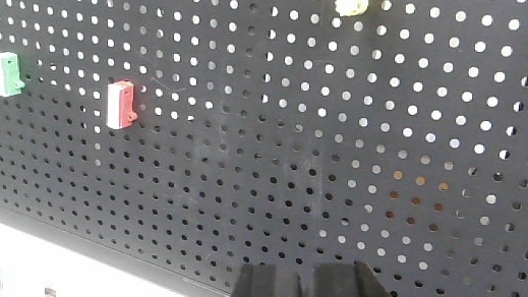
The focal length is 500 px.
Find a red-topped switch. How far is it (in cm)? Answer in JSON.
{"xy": [119, 105], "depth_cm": 41.0}
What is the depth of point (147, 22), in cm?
39.4
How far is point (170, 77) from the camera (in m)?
0.403
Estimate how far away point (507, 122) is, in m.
0.316
